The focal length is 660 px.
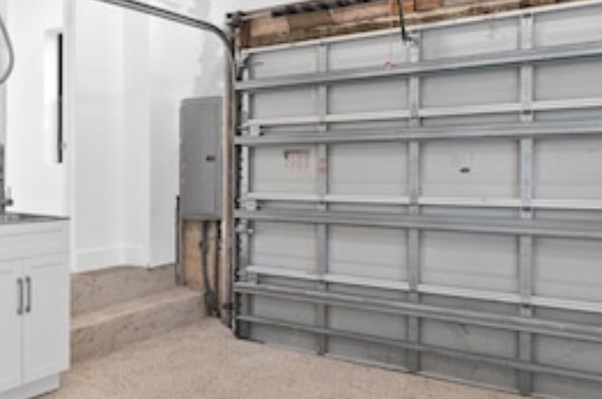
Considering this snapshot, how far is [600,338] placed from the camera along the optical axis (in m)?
4.02

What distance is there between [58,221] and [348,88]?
7.19 feet

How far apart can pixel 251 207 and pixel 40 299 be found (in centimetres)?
203

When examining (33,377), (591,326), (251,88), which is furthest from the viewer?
(251,88)

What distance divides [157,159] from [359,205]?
1793 millimetres

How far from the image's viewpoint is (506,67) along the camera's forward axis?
4231mm

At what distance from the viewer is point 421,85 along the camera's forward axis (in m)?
4.45

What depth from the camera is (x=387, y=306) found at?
446 centimetres

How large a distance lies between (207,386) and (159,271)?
1775 millimetres

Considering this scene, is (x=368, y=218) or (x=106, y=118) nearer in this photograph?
(x=368, y=218)

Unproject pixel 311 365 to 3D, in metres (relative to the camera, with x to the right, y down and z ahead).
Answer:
(0.02, 1.06, 4.42)

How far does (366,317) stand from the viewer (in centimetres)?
468

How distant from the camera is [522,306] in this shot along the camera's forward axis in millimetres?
4236

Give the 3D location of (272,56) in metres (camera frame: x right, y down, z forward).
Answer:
(-0.24, -1.05, 4.89)

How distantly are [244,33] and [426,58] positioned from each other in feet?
4.48

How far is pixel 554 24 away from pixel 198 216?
2785mm

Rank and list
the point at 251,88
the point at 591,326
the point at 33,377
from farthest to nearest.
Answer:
1. the point at 251,88
2. the point at 591,326
3. the point at 33,377

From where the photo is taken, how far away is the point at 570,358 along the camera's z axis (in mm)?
4199

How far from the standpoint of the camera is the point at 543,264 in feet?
13.9

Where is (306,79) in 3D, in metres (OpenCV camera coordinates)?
(0.00, -0.83, 4.69)

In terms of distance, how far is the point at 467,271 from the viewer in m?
4.41

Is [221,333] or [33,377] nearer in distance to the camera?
[33,377]
